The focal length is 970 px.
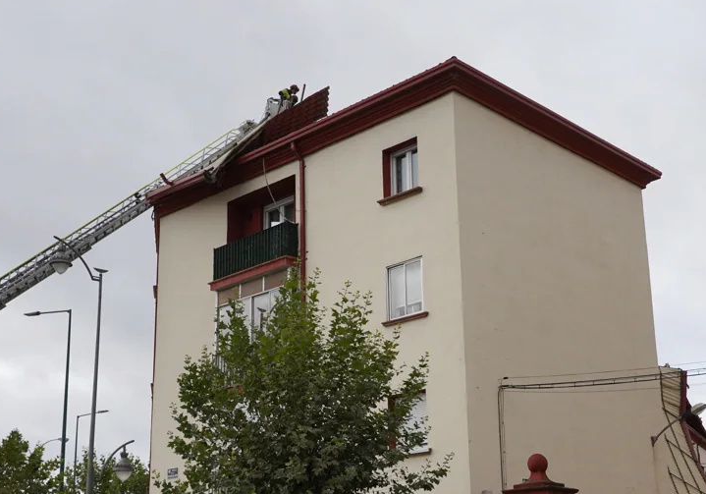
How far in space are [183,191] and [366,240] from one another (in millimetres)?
7343

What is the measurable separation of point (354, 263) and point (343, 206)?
158cm

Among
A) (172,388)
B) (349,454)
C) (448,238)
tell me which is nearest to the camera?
(349,454)

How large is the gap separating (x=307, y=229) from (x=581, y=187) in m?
7.05

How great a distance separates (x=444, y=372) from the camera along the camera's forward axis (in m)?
20.4

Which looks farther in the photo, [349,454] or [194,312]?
[194,312]

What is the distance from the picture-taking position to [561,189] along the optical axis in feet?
80.0

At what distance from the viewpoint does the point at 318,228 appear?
24.3m

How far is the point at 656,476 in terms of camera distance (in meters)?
24.0

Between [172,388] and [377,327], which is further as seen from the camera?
[172,388]

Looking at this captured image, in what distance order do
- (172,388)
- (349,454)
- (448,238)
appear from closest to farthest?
1. (349,454)
2. (448,238)
3. (172,388)

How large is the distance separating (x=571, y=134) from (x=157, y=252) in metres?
12.8

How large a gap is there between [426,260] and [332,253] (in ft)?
9.96

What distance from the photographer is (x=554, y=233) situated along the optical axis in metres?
23.7

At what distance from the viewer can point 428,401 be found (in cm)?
2057

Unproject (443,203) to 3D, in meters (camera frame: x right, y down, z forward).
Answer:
(1.99, -0.94, 21.61)

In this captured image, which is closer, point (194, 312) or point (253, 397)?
point (253, 397)

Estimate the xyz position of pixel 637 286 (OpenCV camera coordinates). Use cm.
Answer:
(747, 104, 2573)

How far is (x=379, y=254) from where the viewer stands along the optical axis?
22.6 meters

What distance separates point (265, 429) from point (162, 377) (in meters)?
12.3

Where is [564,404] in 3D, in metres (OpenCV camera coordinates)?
(4.79, 3.57, 22.04)

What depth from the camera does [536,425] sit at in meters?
21.0

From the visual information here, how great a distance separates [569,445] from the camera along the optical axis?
21.7 meters
